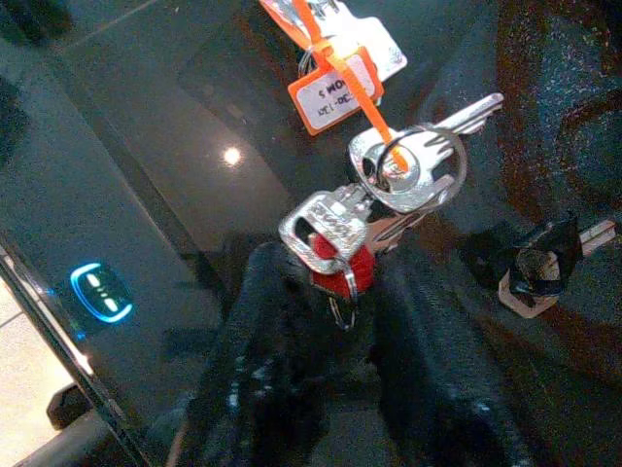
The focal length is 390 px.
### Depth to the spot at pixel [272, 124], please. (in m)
about 0.127 m

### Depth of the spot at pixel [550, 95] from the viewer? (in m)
about 0.132 m

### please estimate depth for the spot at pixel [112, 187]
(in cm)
about 12.2 cm

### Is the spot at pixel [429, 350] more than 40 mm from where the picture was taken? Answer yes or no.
yes

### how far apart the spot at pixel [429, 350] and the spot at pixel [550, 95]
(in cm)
about 11.3 cm

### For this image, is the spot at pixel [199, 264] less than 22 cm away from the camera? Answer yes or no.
yes

